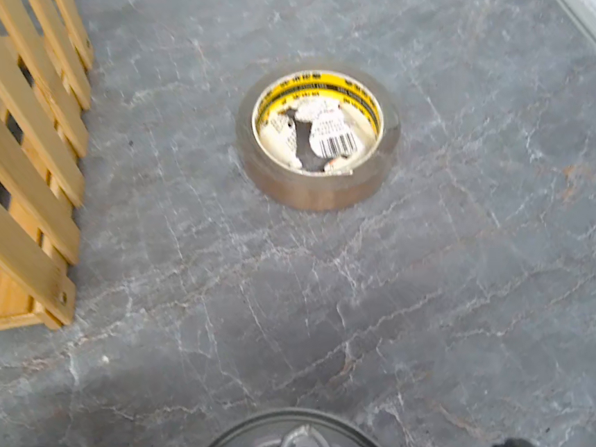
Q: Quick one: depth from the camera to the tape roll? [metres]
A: 0.296
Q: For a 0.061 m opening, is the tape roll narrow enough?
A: no
